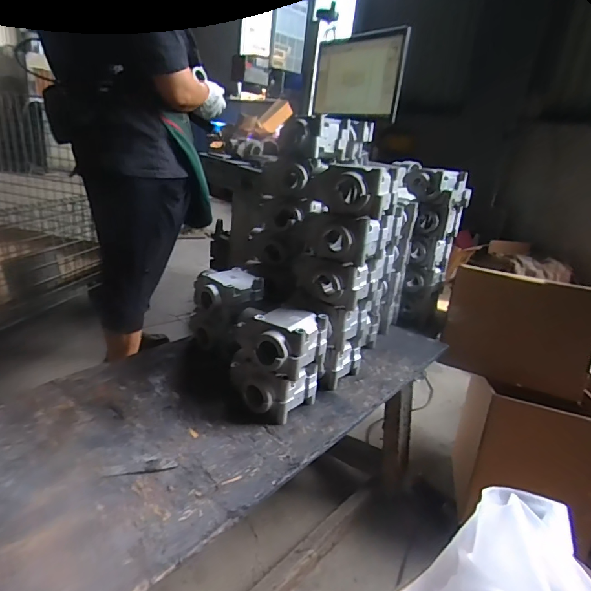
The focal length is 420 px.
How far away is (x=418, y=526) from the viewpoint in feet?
3.52

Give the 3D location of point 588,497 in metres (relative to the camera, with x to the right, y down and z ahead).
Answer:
(0.709, 0.489, 1.006)

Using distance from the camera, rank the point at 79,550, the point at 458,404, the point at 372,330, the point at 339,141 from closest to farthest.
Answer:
the point at 79,550 < the point at 339,141 < the point at 372,330 < the point at 458,404

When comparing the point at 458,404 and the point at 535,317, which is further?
the point at 458,404

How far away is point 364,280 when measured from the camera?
781 millimetres

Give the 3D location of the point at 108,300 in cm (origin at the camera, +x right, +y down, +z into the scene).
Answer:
(-53.7, 1.6, 119.2)

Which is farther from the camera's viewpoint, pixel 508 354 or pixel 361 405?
pixel 508 354

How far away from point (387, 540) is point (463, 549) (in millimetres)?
473

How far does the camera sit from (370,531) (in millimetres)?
1054

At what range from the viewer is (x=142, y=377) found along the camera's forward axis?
2.610 ft

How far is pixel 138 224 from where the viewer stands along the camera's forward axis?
3.727 feet

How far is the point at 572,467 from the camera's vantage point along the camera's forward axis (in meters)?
1.00

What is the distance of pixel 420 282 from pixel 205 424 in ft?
2.32

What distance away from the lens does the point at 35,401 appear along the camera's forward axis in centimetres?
70.0

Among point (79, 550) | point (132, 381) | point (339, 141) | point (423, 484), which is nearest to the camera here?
point (79, 550)

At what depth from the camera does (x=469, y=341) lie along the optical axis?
1280 mm

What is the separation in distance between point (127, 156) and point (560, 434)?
1.25m

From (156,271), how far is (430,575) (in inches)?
39.65

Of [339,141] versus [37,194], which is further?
[37,194]

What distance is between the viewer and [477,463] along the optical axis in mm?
1041

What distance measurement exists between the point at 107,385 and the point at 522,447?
3.136 feet

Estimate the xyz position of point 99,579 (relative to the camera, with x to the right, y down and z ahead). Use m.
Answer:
(-0.204, 0.296, 0.432)

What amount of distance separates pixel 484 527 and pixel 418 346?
48.0 cm
